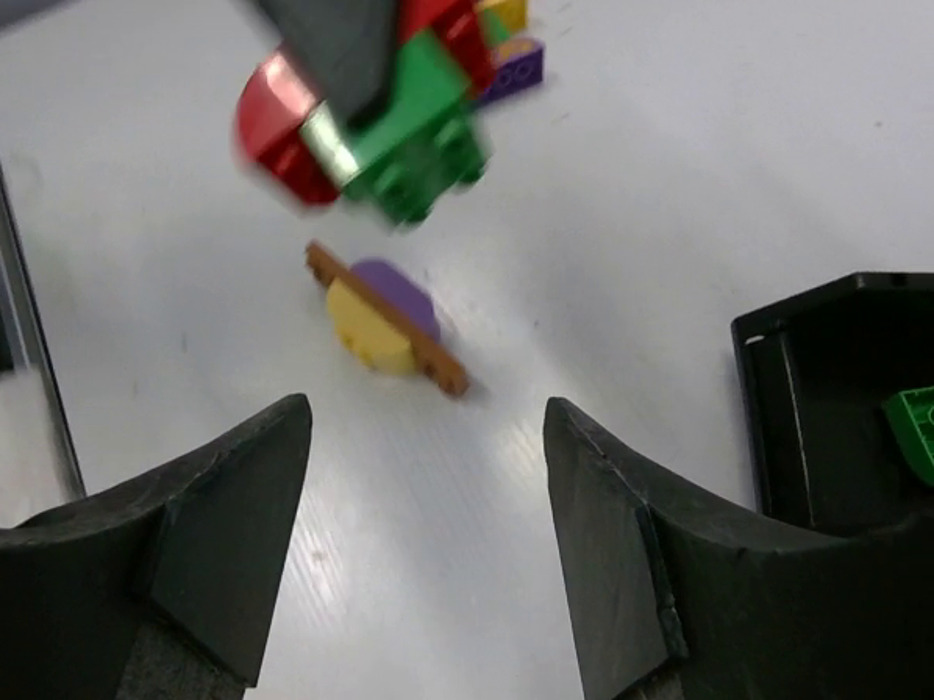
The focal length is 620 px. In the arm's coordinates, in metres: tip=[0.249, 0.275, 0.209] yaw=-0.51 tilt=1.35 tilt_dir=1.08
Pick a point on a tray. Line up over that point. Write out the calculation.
Tray: at (809, 314)
Where the gripper would land: (476, 539)
Error right in the picture ≈ 0.168 m
Error up in the picture ≈ 0.093 m
Picture right, in the arm's axes = (cos(yaw), sin(yaw)) = (cos(-0.51), sin(-0.51)) = (0.873, -0.488)
Picture up, in the arm's axes = (-sin(yaw), cos(yaw)) = (0.488, 0.873)
Move = error right · picture right + error up · picture up = 0.168 · (0.873, -0.488) + 0.093 · (0.488, 0.873) = (0.192, -0.001) m
Goal = tip + move = (0.249, 0.275) + (0.192, -0.001) = (0.441, 0.274) m
Length of the move = √(0.192² + (-0.001)²) = 0.192 m
Lined up before moving (within 0.02 m)? 0.192 ≥ 0.02, so no
